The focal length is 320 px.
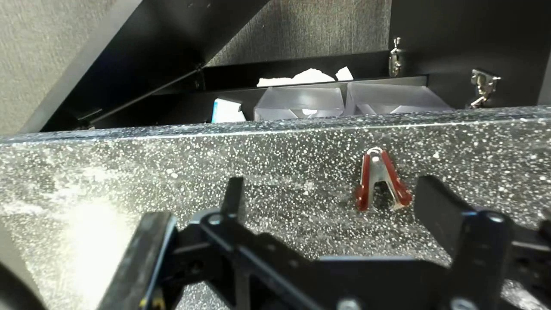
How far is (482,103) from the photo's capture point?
0.401 meters

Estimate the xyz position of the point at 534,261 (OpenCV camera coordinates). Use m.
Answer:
(0.092, 0.038, 0.113)

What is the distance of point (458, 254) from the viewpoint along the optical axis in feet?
0.300

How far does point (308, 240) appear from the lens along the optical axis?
13.53 inches

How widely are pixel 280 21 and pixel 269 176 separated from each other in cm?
86.1

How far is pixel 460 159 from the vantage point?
284mm

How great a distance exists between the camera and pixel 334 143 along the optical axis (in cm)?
29.4

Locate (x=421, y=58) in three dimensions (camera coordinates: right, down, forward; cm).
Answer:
(30.0, -20.1, 65.1)

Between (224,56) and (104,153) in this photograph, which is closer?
(104,153)

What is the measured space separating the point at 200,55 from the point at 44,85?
0.821m

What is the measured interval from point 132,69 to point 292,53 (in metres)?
0.686

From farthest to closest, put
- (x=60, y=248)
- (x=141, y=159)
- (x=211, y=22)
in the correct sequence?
1. (x=211, y=22)
2. (x=60, y=248)
3. (x=141, y=159)

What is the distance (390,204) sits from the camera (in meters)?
0.312

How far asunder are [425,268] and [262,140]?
222 mm

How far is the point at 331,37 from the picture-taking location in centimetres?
103.9

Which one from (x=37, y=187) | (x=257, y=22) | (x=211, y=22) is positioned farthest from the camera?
(x=257, y=22)

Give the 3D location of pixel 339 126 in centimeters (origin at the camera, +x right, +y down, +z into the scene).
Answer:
(5.8, -2.7, 29.1)

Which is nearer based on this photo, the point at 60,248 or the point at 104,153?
the point at 104,153

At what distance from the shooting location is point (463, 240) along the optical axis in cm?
10.0

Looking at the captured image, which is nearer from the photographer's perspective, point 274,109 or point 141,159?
point 141,159

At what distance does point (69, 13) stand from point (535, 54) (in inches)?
53.09

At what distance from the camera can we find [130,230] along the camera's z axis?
0.371 metres

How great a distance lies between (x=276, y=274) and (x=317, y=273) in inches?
0.42
